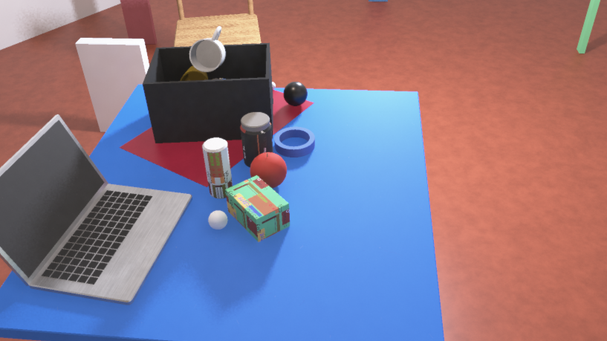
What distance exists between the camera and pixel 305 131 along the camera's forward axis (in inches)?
57.02

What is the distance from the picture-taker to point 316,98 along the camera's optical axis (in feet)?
5.339

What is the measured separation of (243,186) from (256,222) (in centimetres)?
11.0

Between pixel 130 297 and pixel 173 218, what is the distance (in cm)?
21.7

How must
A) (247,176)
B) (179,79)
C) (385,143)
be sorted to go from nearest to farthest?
(247,176), (385,143), (179,79)

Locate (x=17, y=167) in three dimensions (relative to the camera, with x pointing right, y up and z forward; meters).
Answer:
(-0.552, 0.006, 1.106)

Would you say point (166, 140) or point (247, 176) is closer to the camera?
point (247, 176)

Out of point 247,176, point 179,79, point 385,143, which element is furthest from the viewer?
point 179,79

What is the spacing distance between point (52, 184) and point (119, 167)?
0.229m

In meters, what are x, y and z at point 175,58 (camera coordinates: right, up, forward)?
(-0.340, 0.299, 1.534)

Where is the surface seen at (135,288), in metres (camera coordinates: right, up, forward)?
(-0.311, -0.219, 1.064)

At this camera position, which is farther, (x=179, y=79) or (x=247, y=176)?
(x=179, y=79)

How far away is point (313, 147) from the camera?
142.6 centimetres

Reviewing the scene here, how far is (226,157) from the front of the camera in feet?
4.035

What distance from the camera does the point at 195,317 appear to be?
40.24 inches

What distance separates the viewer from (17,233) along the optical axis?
1.076m

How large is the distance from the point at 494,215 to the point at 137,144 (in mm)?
1652

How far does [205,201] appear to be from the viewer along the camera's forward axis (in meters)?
1.278

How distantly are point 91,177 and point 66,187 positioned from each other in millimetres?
76

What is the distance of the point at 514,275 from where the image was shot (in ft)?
7.319

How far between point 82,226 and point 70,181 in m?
0.099

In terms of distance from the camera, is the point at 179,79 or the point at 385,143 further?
the point at 179,79

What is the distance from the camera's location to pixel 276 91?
1.662m
